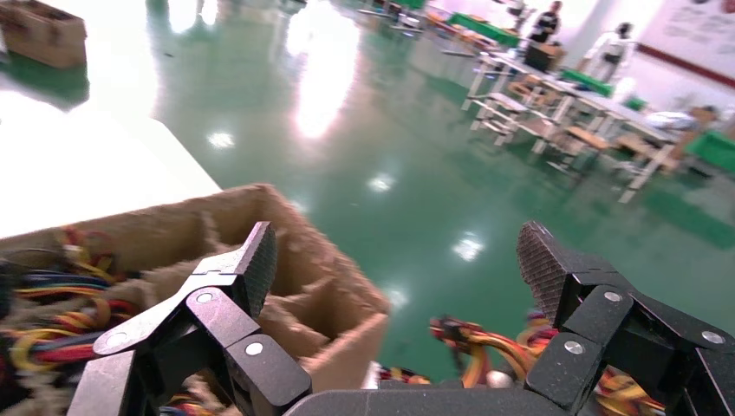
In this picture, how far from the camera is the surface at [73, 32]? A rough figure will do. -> 213 cm
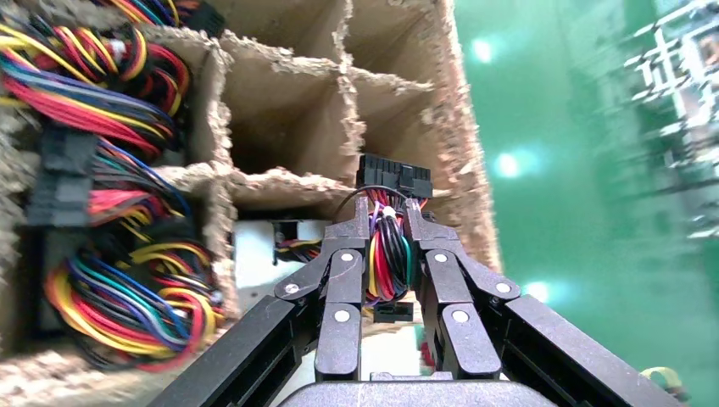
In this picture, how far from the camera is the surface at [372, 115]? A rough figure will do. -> 32 cm
